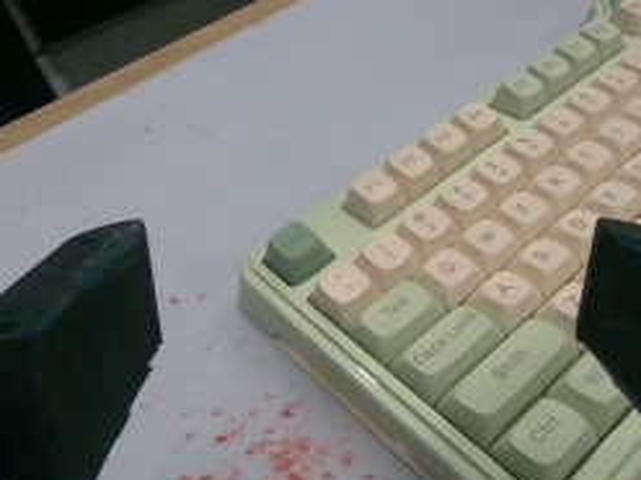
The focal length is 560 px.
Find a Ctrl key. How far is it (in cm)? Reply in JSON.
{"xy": [546, 442], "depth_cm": 13.9}
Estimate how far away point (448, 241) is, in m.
0.192
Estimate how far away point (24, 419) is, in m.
0.069
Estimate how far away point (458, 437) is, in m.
0.149
